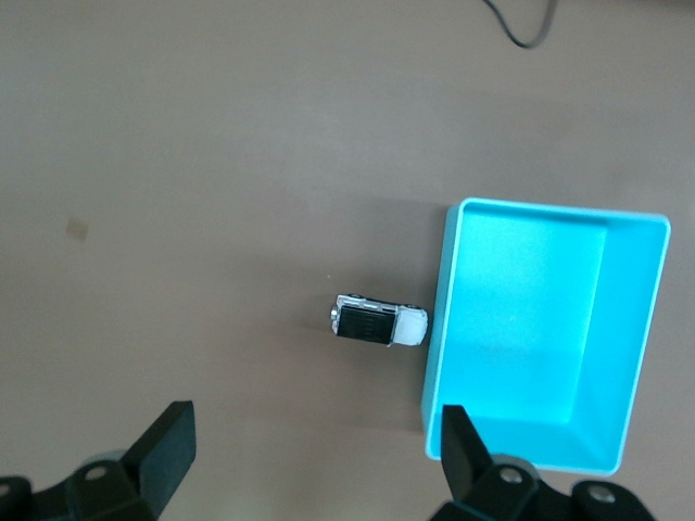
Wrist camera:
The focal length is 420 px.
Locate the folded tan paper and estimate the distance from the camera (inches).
Not in frame
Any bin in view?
Yes
